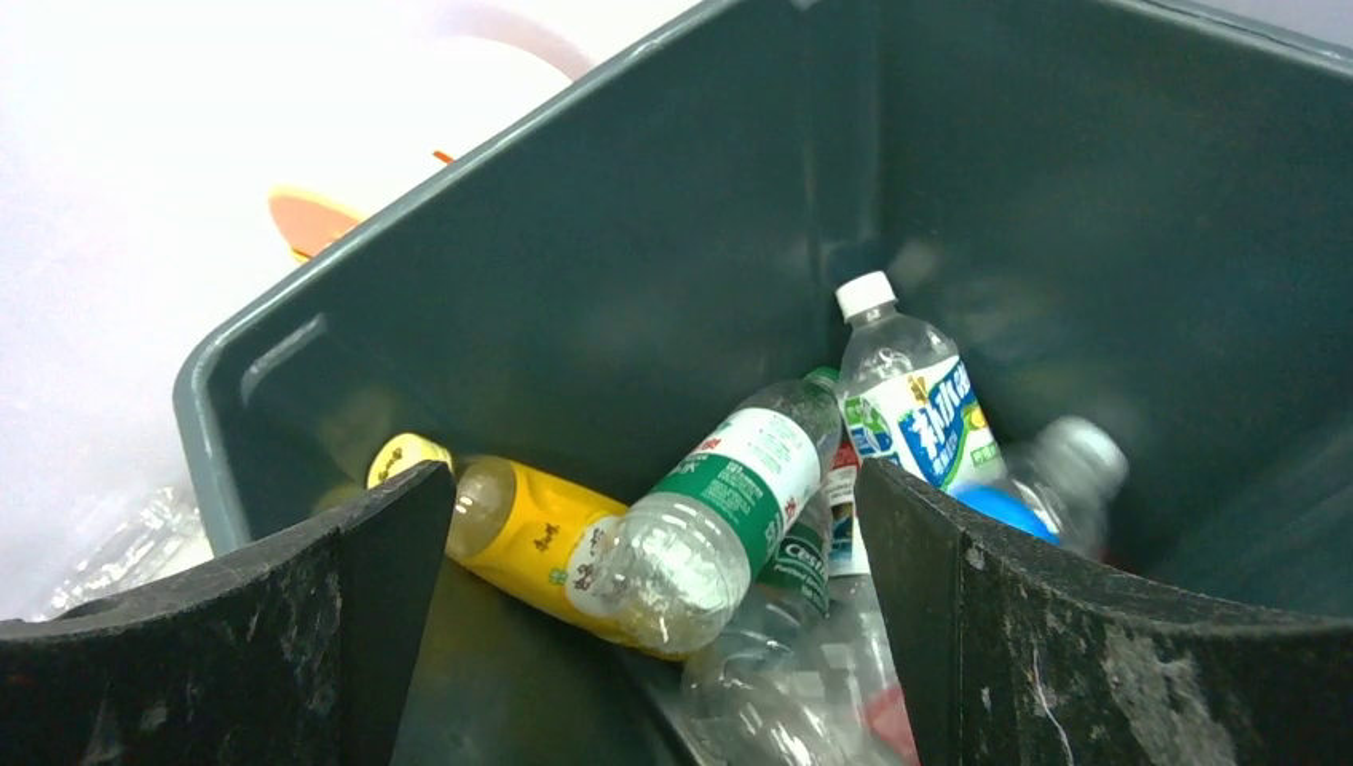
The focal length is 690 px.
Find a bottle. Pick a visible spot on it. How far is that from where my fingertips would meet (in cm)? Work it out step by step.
Where the fingertips would meet: at (649, 473), depth ≈ 14.9 cm
Bottle: at (702, 530), depth ≈ 29.1 cm
Ahead = object depth − fingertip depth = 29.1 − 14.9 = 14.2 cm
Right of the fingertips ≈ 1.6 cm
Down from the fingertips ≈ 4.2 cm
Total distance = √(ahead² + right² + down²) = √(14.2² + 1.6² + 4.2²) = 14.9 cm
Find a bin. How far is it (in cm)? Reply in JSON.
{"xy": [1072, 158], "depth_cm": 26.1}
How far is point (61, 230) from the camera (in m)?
0.50
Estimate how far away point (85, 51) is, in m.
0.47
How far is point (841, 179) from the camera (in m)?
0.35
